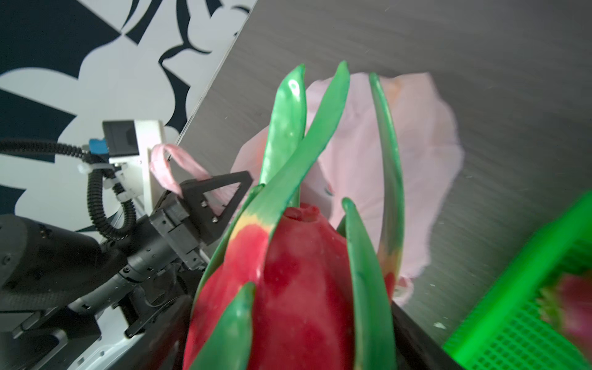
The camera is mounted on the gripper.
Of the point at [129, 241] and the point at [65, 77], the one in front from the camera's view is the point at [129, 241].
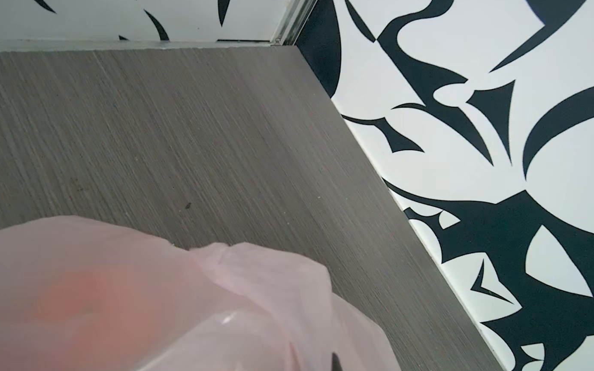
Of the point at [489, 325] and the point at [95, 19], the one in front from the camera's view is the point at [95, 19].
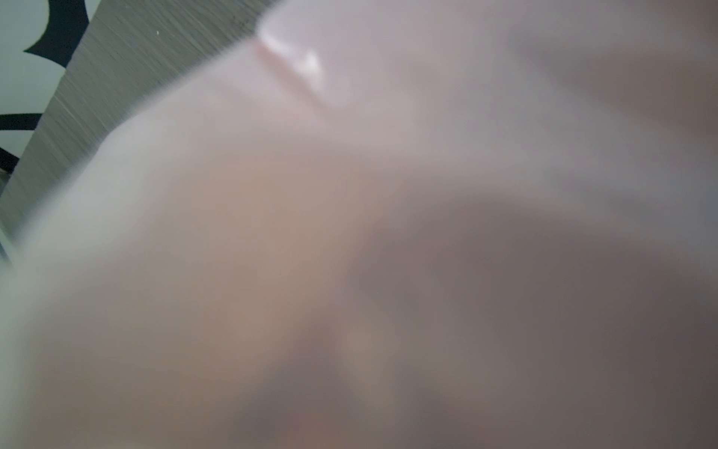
Of the point at [568, 66] and the point at [65, 55], the one in front from the camera's view is the point at [568, 66].
